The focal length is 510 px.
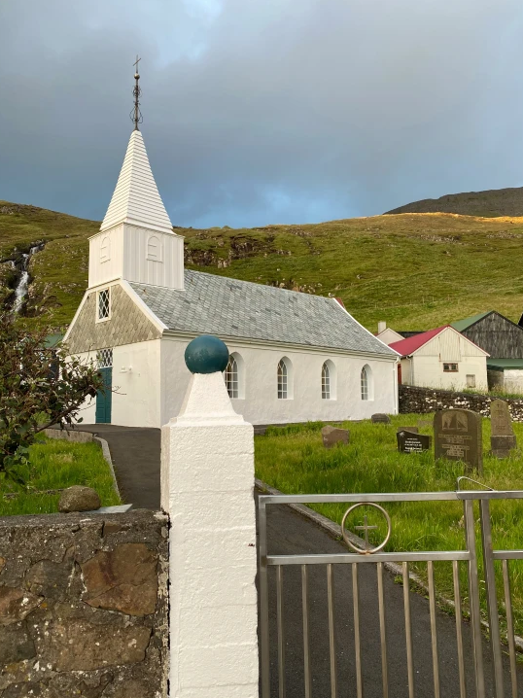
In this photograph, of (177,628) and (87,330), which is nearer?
(177,628)

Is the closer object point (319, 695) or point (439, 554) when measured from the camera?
point (439, 554)

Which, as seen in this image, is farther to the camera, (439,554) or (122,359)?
(122,359)

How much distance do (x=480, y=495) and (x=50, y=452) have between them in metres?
10.6

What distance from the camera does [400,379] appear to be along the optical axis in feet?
128

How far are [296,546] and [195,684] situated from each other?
403 centimetres

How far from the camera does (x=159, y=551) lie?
2670mm

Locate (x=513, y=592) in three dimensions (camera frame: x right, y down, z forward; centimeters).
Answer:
(247, 238, 498)

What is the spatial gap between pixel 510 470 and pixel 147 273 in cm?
1715

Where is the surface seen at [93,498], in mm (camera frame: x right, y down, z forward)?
(-1541, 1371, 4680)

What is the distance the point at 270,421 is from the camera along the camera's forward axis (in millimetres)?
22440

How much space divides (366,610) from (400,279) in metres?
78.0

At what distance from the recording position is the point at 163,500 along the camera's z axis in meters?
2.80

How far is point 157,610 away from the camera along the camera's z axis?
8.67ft

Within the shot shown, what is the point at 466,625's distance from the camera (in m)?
4.69

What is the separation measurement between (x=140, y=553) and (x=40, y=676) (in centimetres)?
77

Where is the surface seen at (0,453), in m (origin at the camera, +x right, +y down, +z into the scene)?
(-2.69, 1.08, 5.26)

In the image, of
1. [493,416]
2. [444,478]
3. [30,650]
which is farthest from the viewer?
[493,416]

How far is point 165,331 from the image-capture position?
18959 mm

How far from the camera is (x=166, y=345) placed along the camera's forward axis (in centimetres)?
1910

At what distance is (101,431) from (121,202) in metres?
11.1

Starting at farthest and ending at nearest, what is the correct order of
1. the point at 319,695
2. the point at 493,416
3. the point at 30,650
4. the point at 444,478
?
the point at 493,416 > the point at 444,478 > the point at 319,695 > the point at 30,650

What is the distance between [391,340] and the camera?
46.0m
